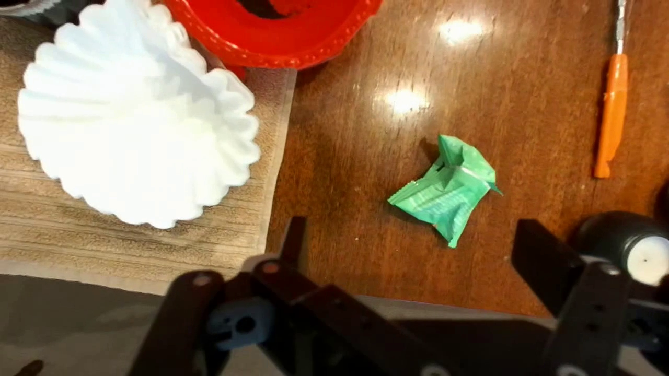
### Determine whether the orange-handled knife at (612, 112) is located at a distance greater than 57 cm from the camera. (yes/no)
no

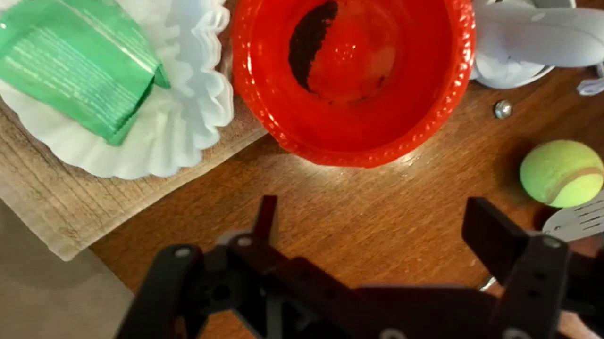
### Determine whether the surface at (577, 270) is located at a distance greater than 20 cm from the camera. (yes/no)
no

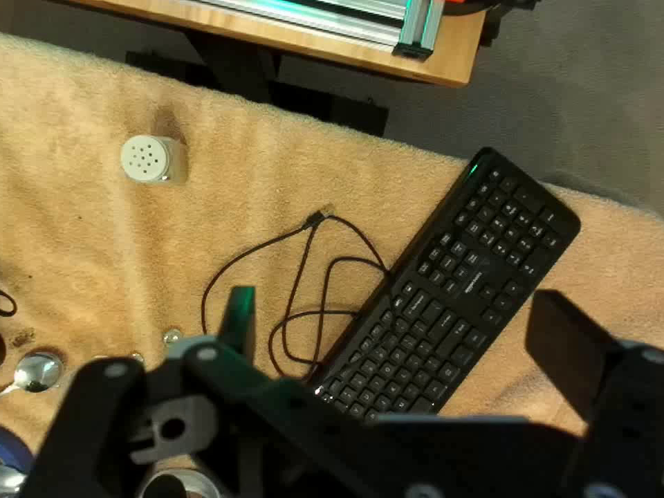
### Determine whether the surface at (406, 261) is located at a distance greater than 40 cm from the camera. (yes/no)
yes

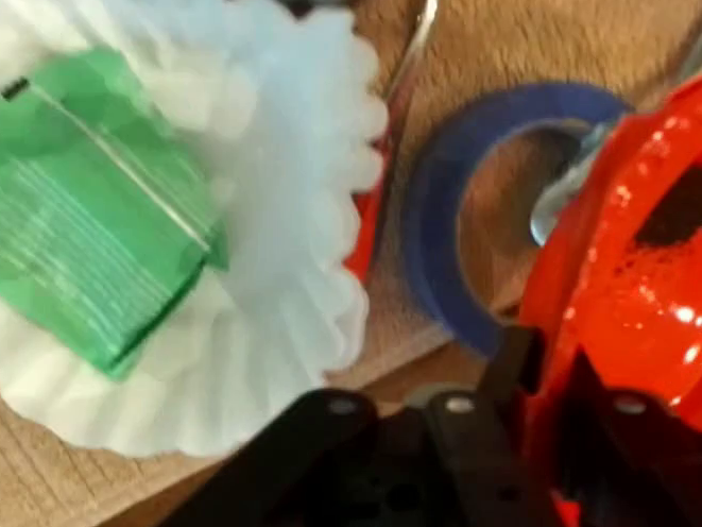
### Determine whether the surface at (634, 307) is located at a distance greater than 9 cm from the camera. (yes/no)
yes

